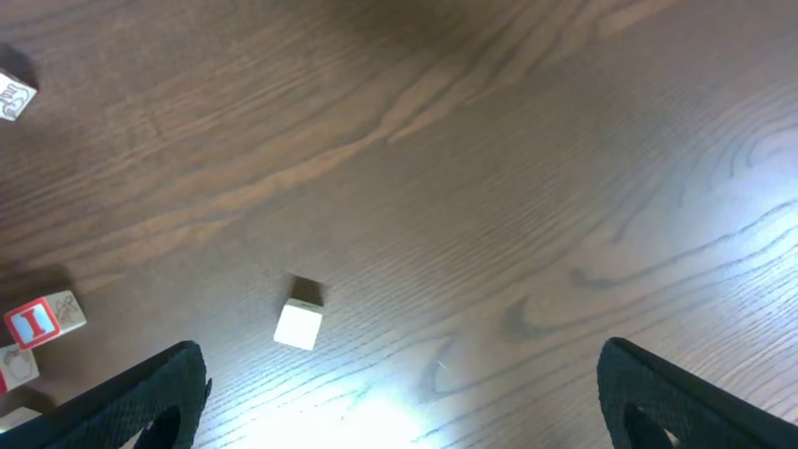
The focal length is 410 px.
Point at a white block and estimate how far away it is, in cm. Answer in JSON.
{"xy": [301, 317], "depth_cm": 31.6}
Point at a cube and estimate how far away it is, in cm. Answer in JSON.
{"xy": [48, 317], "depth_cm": 29.3}
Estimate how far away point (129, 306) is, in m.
0.329
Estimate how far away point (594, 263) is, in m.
0.379
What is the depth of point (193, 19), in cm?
33.6
